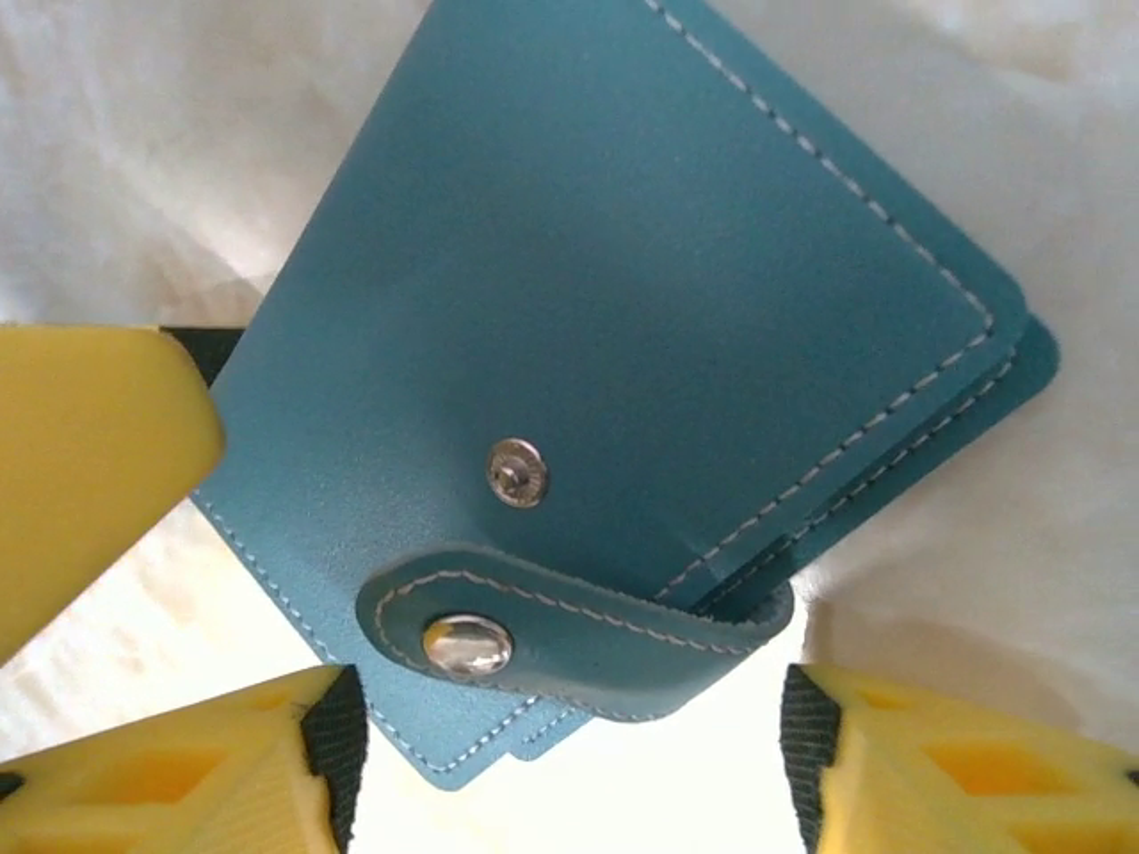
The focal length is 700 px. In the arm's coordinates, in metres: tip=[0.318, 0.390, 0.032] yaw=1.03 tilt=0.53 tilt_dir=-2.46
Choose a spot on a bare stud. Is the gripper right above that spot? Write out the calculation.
Bare stud: pixel (520, 472)
Going straight down, the gripper lands at: (633, 628)
Offset right in the image ~ -0.009 m
Offset up in the image ~ 0.030 m
Image right, in the arm's axes = (cos(yaw), sin(yaw)) = (cos(1.03), sin(1.03)) = (0.515, 0.857)
Image up, in the arm's axes = (-sin(yaw), cos(yaw)) = (-0.857, 0.515)
Move = offset right * image right + offset up * image up = -0.009 * (0.515, 0.857) + 0.030 * (-0.857, 0.515) = (-0.030, 0.008) m
New position = tip + move = (0.318, 0.390) + (-0.030, 0.008) = (0.288, 0.398) m
Distance to move = sqrt((-0.030)**2 + 0.008**2) = 0.031 m
Lined up (within 0.02 m)? 0.031 >= 0.02, so no
